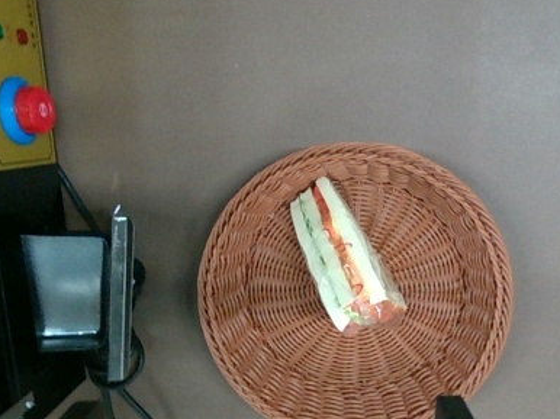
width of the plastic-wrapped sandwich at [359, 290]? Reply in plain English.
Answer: The estimated width of the plastic-wrapped sandwich at [359, 290] is 5.4 cm.
